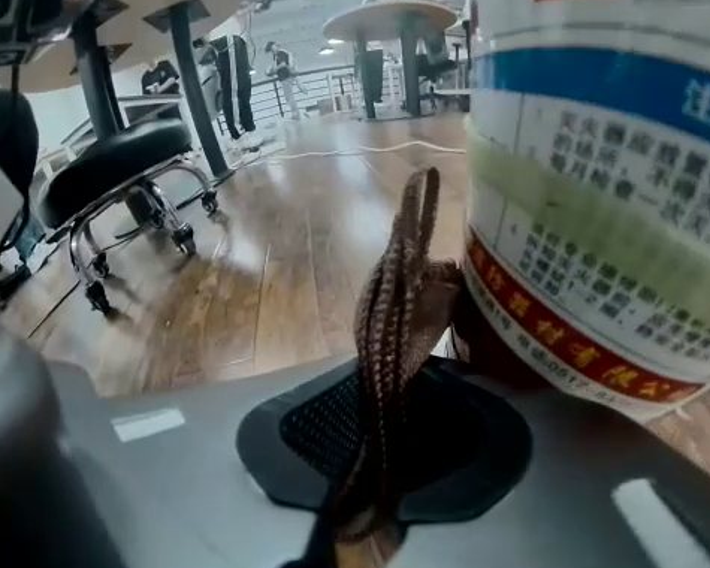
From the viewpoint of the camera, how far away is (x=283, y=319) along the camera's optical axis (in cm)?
22.9

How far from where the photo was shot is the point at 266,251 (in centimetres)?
32.5

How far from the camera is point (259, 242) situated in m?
0.348

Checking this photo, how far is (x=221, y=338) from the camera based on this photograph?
224 millimetres

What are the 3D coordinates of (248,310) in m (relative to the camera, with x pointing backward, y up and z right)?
(-0.246, -0.030, -0.117)

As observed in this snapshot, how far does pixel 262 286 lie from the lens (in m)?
0.270

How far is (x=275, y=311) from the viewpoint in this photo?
23.8cm

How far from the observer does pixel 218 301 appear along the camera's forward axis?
0.266 metres

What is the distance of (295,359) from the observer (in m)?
0.193

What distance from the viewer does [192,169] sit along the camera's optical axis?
1.322 ft
